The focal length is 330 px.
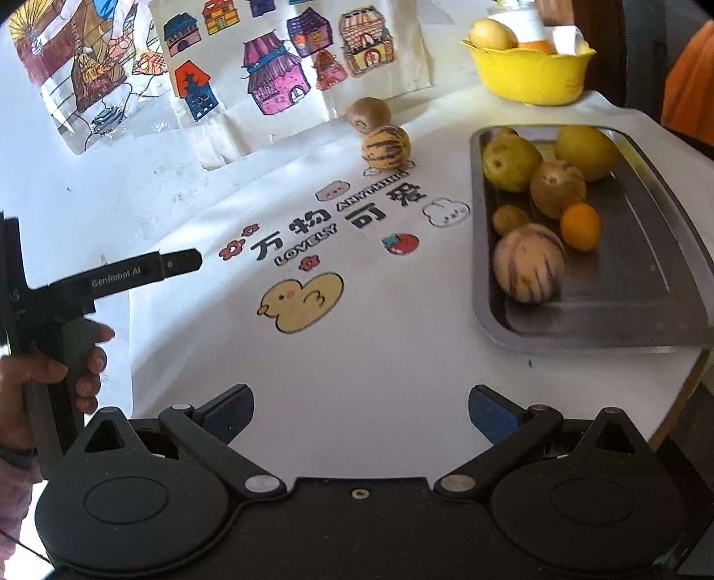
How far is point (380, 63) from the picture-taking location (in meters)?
0.38

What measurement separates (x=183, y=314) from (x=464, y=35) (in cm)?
58.4

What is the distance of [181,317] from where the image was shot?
0.937ft

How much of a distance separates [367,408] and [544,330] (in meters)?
0.12

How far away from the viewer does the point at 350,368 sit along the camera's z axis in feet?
0.68

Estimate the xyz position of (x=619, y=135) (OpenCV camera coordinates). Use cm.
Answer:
(30.0, -20.1, 25.9)

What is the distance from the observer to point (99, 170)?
11.70 inches

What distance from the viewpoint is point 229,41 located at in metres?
0.28

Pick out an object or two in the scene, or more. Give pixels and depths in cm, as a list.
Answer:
- brown kiwi (368,114): 38.4 cm
- steel tray (625,308): 16.9 cm
- yellow duck (304,301): 25.3 cm
- yellow lemon (587,152): 21.9 cm
- striped melon (529,263): 17.3 cm
- yellow bowl (536,74): 31.1 cm

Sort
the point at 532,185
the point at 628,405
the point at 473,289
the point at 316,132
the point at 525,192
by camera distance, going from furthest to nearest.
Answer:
the point at 316,132
the point at 525,192
the point at 532,185
the point at 473,289
the point at 628,405

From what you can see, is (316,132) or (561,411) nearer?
(561,411)

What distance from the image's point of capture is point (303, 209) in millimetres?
337

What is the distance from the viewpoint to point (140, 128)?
29.8cm

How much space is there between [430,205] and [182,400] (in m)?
0.27

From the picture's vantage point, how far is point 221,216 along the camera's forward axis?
382 mm

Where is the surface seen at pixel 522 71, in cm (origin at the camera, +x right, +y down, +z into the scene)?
(21.2, -31.2, 31.7)

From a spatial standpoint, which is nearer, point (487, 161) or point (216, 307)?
point (487, 161)

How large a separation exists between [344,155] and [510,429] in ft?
1.28
